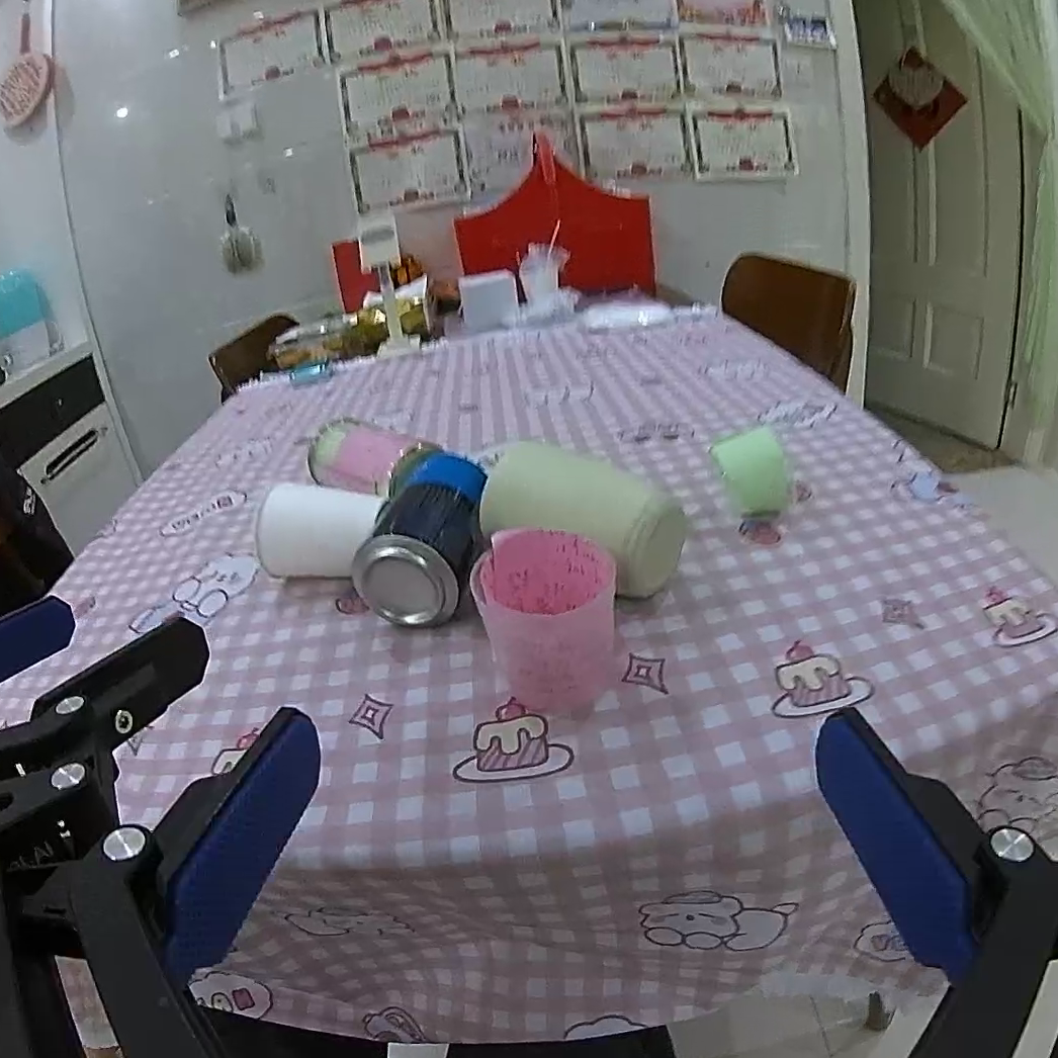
**Question:** Can you tell whether the translucent pink cup near column 548, row 620 is broader than 10 cm? Write 1 for yes and 0 for no.
**Answer:** 0

**Question:** How distant is the translucent pink cup near column 548, row 620 from the pink checked table near column 720, row 772? Round it. Use a full sentence.
**Answer:** The distance of the pink checked table near column 720, row 772 from the translucent pink cup near column 548, row 620 is about 10 cm.

**Question:** Please tell me the depth of the translucent pink cup near column 548, row 620 as seen from the camera. Round it. Use a full sentence.
**Answer:** In camera coordinates, the translucent pink cup near column 548, row 620 has a depth of 26 cm.

